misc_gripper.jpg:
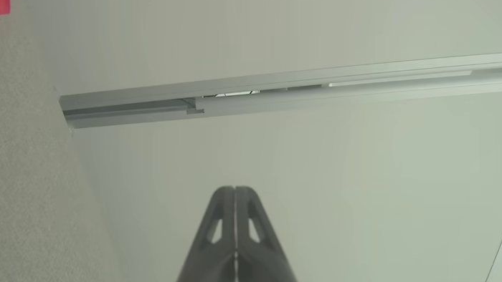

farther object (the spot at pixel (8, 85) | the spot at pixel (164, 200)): The spot at pixel (164, 200)
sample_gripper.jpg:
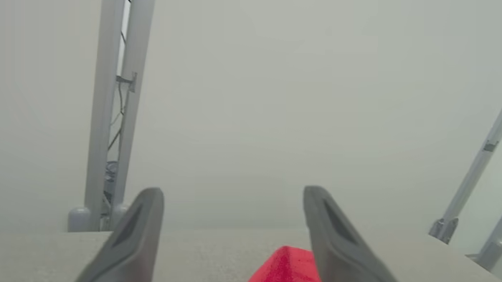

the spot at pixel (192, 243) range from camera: 16.6 in
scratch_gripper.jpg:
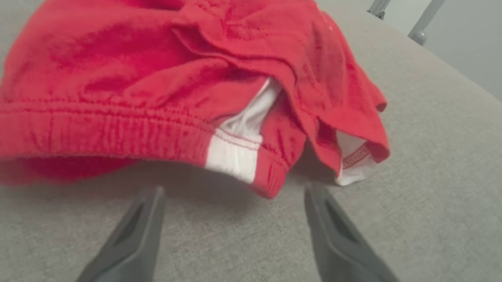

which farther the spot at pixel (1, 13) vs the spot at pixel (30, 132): The spot at pixel (1, 13)
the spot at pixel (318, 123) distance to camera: 6.8 in
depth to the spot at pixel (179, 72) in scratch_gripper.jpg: 5.2 in
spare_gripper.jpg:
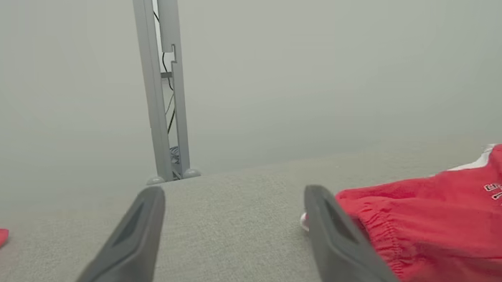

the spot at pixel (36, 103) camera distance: 24.0 in
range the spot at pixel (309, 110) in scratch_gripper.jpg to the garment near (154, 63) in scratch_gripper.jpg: 2.9 in
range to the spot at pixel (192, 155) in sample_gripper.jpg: 27.8 in
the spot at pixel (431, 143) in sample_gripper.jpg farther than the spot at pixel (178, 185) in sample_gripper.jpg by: 9.0 in
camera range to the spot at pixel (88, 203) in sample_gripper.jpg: 25.7 in
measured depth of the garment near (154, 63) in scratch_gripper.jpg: 5.5 in
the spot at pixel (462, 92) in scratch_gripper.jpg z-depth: 16.1 in
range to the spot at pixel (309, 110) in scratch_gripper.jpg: 6.6 in
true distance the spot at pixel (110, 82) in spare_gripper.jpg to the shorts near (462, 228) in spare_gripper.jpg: 23.3 in
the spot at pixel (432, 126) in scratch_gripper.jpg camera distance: 12.1 in
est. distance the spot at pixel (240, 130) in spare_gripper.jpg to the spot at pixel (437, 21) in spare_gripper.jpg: 20.3 in
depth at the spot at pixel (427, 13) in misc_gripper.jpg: 26.2 in
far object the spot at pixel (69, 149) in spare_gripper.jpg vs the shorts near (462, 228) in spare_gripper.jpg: The spot at pixel (69, 149) in spare_gripper.jpg
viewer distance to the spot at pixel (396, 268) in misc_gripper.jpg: 37.4 in
